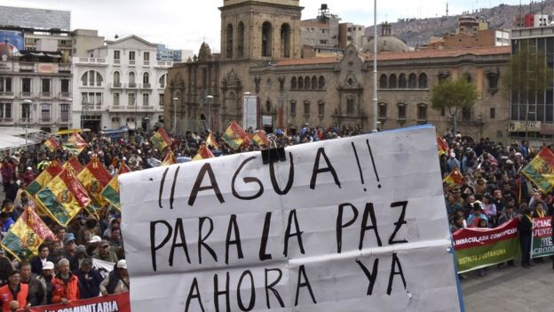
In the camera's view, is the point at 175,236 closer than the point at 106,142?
Yes

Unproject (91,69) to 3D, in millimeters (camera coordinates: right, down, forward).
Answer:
(-20000, -9304, 75688)

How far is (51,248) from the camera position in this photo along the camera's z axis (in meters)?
10.5

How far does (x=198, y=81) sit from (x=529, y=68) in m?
41.6

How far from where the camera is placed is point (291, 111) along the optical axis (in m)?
61.2

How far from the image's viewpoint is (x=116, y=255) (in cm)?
1062

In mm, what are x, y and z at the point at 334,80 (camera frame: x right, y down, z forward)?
(4593, -6053, 56188)

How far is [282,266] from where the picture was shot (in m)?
4.37

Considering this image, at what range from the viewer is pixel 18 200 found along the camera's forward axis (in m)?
15.2

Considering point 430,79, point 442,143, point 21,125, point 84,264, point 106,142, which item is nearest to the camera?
point 84,264

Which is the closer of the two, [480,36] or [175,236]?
[175,236]

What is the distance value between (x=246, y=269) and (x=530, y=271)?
10880mm

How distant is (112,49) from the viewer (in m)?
77.2

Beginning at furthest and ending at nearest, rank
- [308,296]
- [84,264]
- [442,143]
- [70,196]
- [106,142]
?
1. [106,142]
2. [442,143]
3. [70,196]
4. [84,264]
5. [308,296]

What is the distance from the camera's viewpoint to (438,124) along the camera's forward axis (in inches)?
1877

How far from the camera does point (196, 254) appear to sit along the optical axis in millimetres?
4484

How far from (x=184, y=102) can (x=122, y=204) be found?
73.6 metres

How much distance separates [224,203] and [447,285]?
1.47 metres

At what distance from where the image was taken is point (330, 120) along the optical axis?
56562 mm

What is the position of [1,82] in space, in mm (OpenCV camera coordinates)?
(-27521, -7357, 69938)

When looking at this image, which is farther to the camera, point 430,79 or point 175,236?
point 430,79

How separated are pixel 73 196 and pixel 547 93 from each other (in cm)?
3506

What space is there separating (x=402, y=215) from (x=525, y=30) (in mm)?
42332
